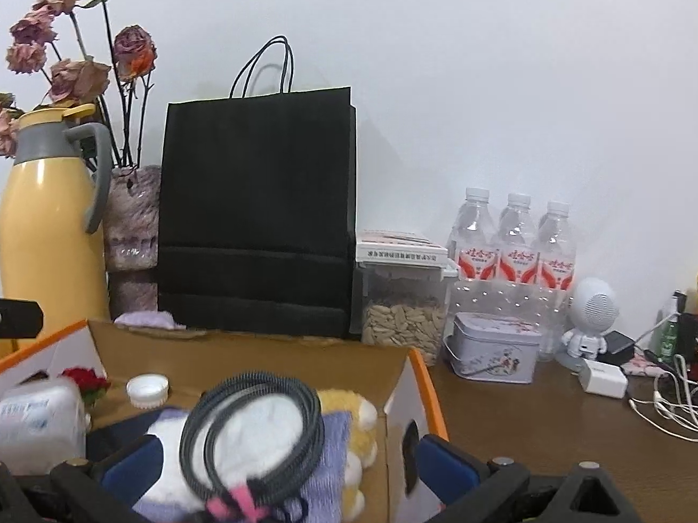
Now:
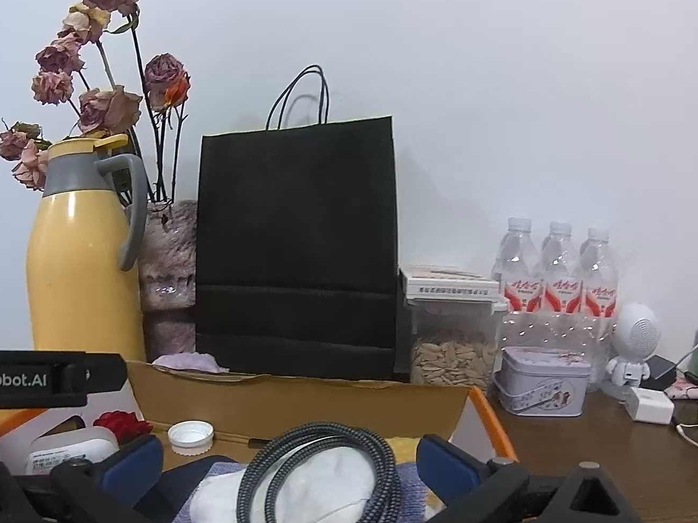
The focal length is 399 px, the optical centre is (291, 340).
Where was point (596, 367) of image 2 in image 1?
[552, 338]
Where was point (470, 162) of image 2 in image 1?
[431, 133]
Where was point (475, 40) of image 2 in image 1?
[445, 16]
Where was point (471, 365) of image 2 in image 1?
[420, 328]
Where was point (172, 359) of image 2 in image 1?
[132, 317]
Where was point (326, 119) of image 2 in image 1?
[288, 88]
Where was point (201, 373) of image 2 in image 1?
[157, 330]
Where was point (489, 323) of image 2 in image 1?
[439, 288]
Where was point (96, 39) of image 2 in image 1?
[70, 10]
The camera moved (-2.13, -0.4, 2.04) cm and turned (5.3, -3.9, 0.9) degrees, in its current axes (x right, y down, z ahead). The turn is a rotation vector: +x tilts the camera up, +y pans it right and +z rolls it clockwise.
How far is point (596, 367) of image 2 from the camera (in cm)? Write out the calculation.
Same point in image 1: (552, 338)
Lens distortion: too large to triangulate
Depth by eye ≈ 43.0 cm
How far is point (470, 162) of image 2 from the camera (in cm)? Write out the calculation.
Same point in image 1: (431, 133)
Lens distortion: too large to triangulate
Depth by eye ≈ 46.3 cm
